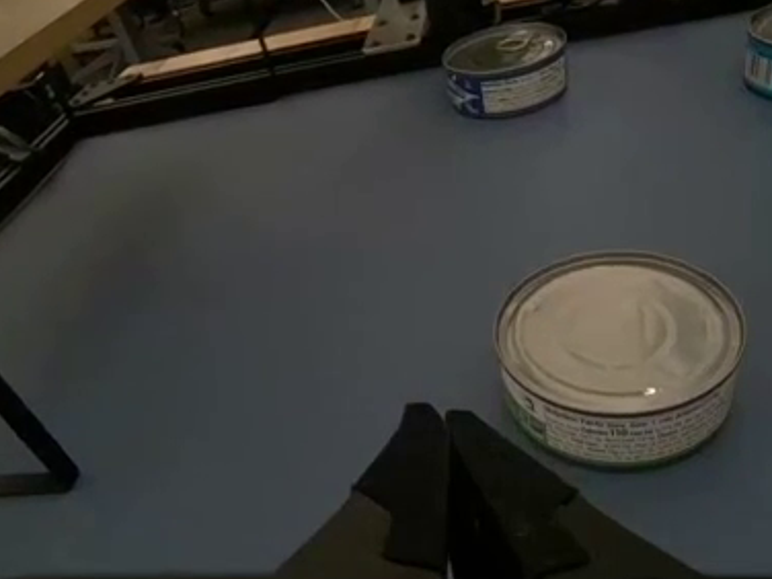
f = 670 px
Tell me if the white-labelled tin at (621,325) is wider than 4 cm. -> yes
The barcode at (762,66) is how far from the white-labelled tin at (621,325) (centimeters)? A rough figure will do. Leave out the unit. -> 25
Need to know the nearer one: the white-labelled tin at (621,325) or the barcode at (762,66). -> white-labelled tin
